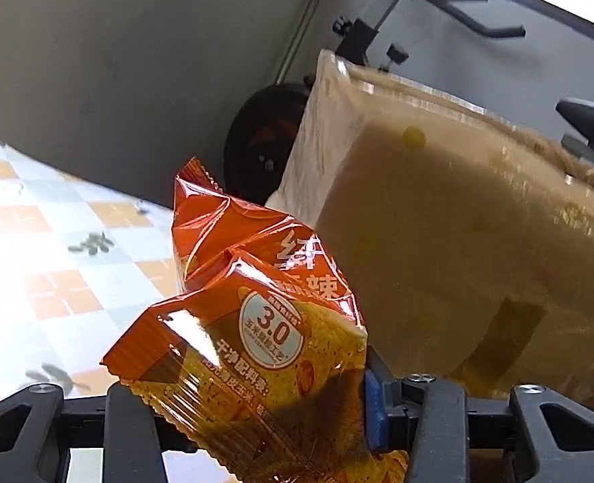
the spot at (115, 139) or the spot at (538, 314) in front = The spot at (538, 314).
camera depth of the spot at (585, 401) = 29 centimetres.
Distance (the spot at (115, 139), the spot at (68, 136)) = 15 centimetres.
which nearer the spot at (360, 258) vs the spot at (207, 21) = The spot at (360, 258).
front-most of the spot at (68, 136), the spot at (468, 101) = The spot at (68, 136).
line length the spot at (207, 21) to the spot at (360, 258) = 121 centimetres.
